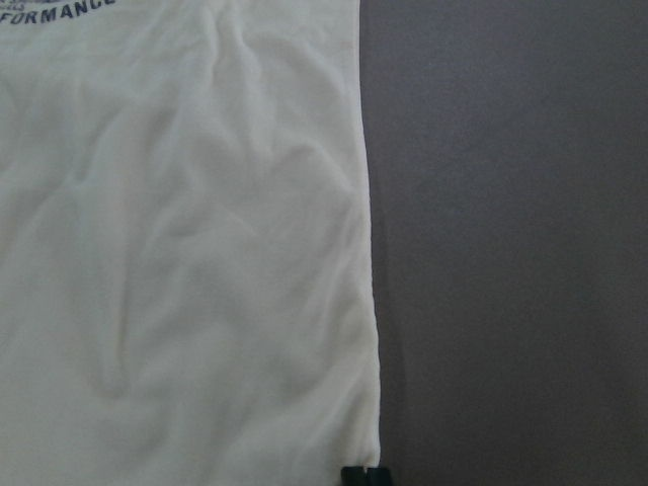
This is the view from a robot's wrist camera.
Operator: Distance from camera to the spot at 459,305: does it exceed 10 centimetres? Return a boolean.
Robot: True
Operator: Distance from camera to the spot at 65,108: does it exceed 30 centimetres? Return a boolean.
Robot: False
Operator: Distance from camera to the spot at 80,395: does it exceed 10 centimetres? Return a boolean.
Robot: True
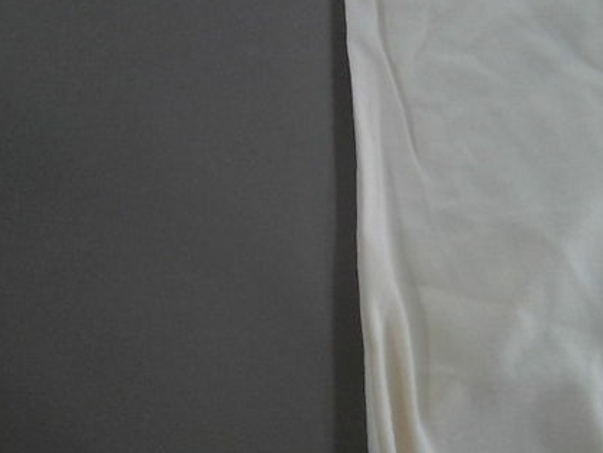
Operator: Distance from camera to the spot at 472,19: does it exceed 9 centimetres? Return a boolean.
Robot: True
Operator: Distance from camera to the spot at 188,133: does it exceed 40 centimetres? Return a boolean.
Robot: False
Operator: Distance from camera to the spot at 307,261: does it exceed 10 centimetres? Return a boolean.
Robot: True
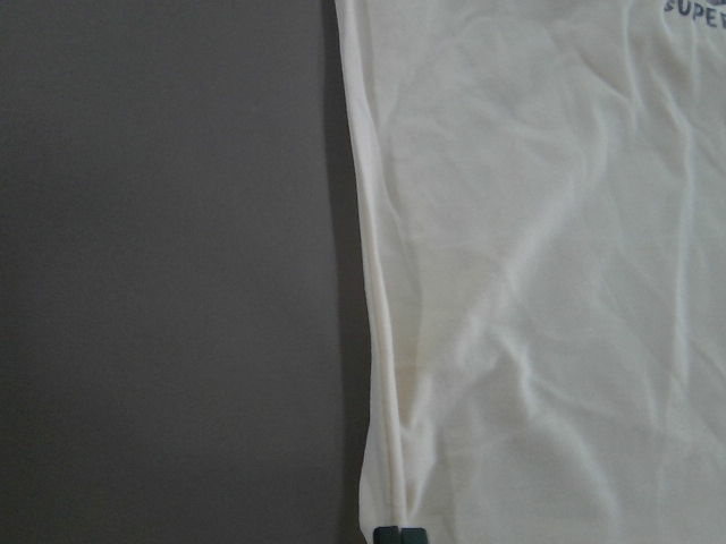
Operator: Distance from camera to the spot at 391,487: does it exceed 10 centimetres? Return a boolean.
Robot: True
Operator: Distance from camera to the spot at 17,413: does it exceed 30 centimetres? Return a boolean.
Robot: False
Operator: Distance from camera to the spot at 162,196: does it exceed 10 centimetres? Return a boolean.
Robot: True
